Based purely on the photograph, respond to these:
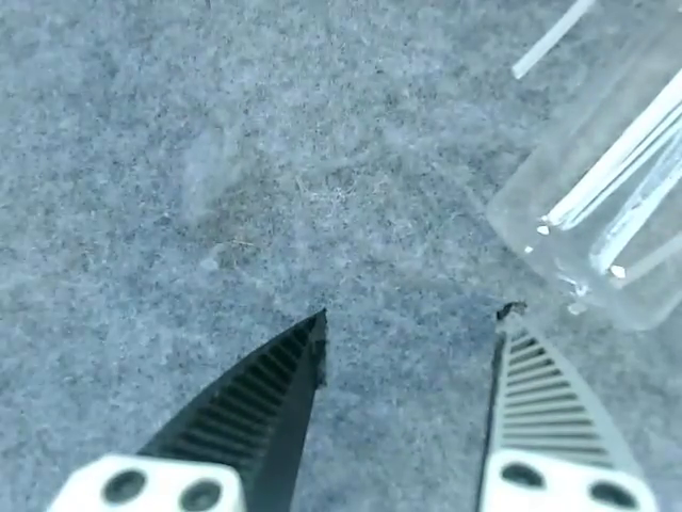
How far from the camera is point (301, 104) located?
0.448ft

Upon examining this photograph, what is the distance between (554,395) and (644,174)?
6.4 cm

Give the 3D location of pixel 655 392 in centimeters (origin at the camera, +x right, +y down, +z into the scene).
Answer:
(7.8, 3.4, 11.9)

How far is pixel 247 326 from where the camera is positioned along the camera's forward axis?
0.138m

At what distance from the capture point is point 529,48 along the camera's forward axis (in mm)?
127

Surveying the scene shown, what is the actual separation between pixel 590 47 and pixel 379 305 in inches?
3.40

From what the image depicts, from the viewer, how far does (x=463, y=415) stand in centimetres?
12.7

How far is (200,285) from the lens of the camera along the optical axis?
0.464 ft

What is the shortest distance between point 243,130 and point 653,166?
0.108 meters

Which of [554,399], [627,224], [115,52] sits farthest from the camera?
[115,52]

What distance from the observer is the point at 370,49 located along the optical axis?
0.134m

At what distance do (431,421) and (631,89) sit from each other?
100 mm

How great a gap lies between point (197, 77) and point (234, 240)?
0.050 meters

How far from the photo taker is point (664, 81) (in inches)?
4.73

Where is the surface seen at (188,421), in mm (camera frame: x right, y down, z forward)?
(-28, 31, 89)

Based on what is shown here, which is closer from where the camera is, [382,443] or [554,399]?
[554,399]

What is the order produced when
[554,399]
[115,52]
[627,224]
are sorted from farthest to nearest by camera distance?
[115,52]
[627,224]
[554,399]

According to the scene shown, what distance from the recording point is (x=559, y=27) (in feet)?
0.412

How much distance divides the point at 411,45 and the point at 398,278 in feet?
0.209

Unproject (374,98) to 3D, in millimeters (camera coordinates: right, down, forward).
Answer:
(10, -43, 133)

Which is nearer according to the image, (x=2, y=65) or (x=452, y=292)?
(x=452, y=292)

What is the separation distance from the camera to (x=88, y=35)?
0.150m
